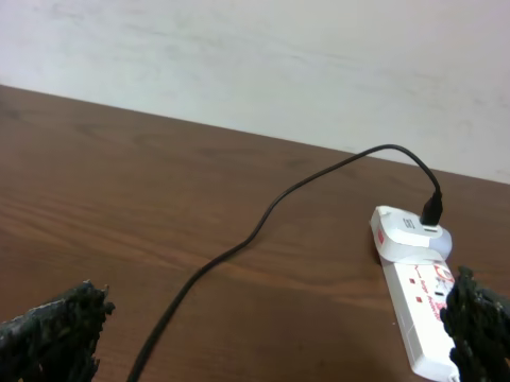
Q: Find the left/right offset of the white adapter near (x=412, y=244) relative to the tips of the gripper. Give it in millimeters. Use signs: + is right.
A: 138
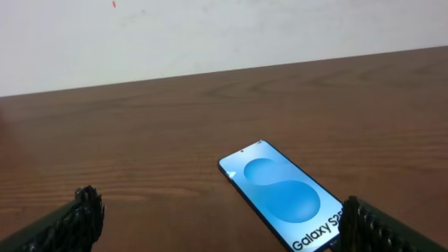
Q: Find the left/right offset of the phone relative to the tips of the gripper. Give it in millimeters. Use signs: + is right.
A: 78
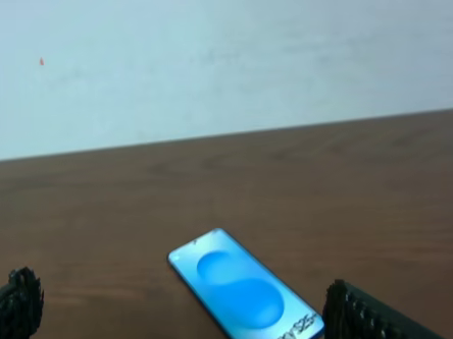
Q: Find the left/right offset of the phone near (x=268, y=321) relative to the tips of the gripper. Give it in millimeters. Use signs: + is right.
A: 74
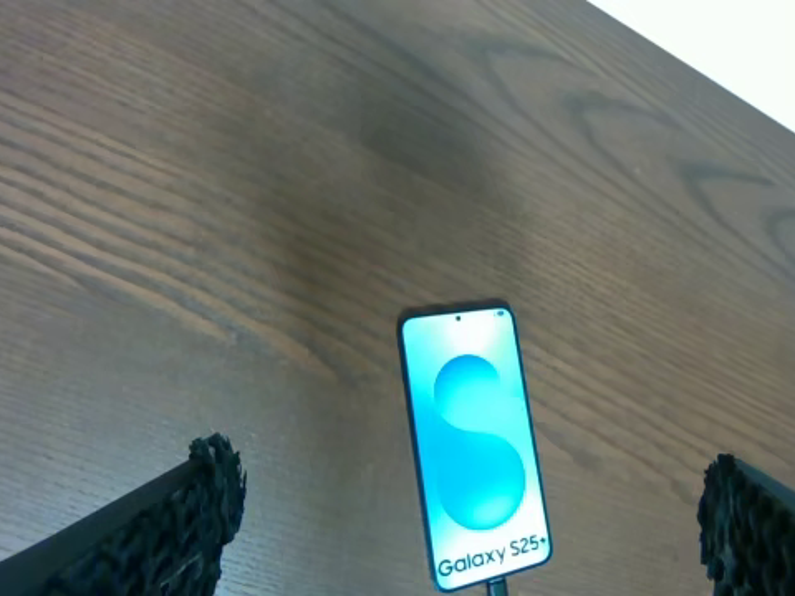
Q: Find the left/right offset of the phone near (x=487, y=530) relative to the tips of the gripper. Give it in millimeters. Positive means right.
A: 10
